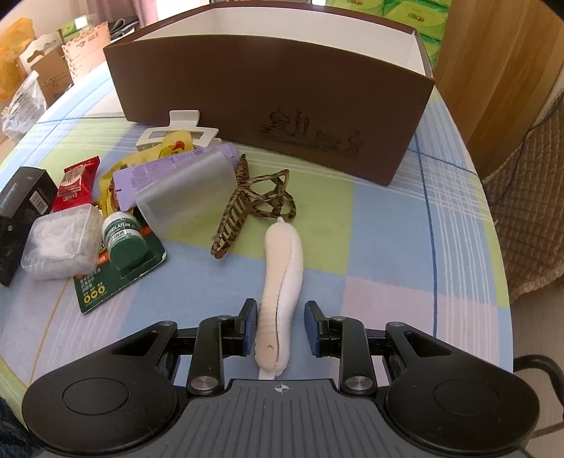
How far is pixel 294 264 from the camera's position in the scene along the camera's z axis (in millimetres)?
152

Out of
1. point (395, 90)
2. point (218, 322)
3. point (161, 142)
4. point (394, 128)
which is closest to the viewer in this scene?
point (218, 322)

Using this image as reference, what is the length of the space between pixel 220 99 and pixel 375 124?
5.67 inches

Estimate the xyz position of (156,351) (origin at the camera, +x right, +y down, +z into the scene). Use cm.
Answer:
(-3.8, 3.3, 6.8)

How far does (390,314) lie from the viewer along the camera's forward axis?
175mm

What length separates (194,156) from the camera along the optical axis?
0.692ft

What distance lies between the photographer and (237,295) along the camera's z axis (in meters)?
0.181

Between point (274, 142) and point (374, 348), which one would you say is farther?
point (274, 142)

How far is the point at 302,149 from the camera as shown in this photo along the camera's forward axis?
0.242 m

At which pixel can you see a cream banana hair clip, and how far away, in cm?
(282, 268), 15.0 cm

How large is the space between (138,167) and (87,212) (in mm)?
61

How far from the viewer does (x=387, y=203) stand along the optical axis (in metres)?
0.229

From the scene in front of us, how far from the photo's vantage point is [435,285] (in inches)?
7.35

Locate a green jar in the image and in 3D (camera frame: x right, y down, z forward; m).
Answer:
(123, 240), at (-0.113, -0.002, 0.167)

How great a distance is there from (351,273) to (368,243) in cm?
3.1

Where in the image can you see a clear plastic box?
[60,243]

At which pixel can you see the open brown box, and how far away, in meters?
(264,81), 0.191 meters

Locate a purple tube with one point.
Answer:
(169,173)

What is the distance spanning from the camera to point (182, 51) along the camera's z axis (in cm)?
18.3

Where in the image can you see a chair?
(529, 211)

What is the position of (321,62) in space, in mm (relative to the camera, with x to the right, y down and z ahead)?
(30, -134, 160)

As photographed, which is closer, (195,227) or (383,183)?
(195,227)

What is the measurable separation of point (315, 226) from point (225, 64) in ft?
0.532
